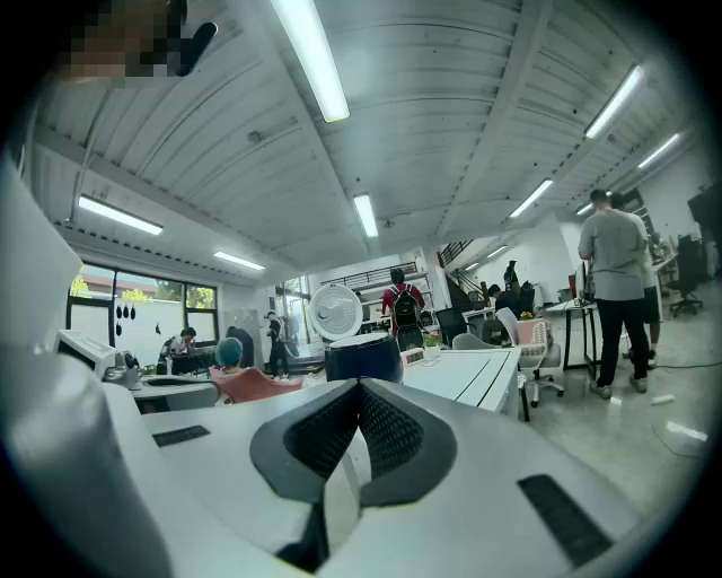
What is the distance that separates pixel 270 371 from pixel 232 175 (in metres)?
4.295

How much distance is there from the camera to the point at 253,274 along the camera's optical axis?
4380 millimetres

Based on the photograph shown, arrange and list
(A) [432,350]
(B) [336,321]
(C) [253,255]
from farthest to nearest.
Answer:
1. (C) [253,255]
2. (A) [432,350]
3. (B) [336,321]

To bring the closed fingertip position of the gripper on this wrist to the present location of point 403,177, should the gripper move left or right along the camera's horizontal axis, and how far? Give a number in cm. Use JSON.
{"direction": "right", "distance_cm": 59.4}

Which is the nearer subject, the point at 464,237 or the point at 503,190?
the point at 503,190

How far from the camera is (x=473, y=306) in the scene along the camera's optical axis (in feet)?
11.741

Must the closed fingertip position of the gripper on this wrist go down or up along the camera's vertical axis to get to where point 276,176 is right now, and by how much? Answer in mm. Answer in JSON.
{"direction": "up", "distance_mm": 1479}

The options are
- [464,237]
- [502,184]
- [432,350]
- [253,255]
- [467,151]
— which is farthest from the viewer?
[464,237]

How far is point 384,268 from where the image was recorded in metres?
4.623

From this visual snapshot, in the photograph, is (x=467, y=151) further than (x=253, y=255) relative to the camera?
No

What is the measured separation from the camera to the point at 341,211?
8.751 feet

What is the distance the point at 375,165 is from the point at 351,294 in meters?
1.916

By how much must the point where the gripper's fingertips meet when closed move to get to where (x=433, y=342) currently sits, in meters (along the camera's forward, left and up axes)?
(0.808, -0.418, -0.223)

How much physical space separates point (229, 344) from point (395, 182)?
275.4cm

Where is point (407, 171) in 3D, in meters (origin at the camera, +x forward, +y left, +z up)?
(1.984, -0.625, 1.685)

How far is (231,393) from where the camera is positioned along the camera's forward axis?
1.008 metres

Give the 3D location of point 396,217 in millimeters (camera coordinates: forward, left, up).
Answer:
(3089, -668, 1492)

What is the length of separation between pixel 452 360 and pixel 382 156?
2213 mm

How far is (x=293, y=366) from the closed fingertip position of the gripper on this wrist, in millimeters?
4652

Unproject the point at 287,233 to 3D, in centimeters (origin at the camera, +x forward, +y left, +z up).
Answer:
(294.3, 140.5, 115.3)

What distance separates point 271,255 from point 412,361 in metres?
3.609

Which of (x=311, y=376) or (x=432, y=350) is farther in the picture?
(x=311, y=376)

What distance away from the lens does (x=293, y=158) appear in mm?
1508

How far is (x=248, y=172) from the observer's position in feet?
4.900

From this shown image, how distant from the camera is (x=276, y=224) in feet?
8.570

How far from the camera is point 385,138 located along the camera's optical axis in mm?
1460

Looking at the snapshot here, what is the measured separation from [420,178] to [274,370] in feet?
16.441
